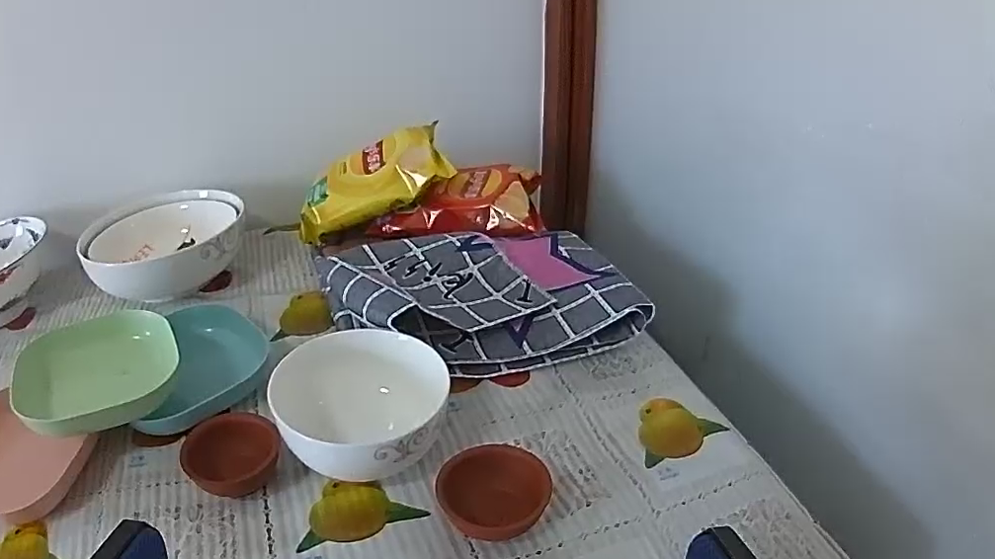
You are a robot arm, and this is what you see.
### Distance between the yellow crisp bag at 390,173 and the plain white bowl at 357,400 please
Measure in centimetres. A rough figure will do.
about 30 cm

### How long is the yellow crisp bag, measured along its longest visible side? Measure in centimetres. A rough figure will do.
about 16 cm

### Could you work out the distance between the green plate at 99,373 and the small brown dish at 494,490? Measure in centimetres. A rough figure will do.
about 33 cm

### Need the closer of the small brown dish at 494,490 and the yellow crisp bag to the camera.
the small brown dish

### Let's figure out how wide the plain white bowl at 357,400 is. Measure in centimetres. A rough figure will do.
about 12 cm

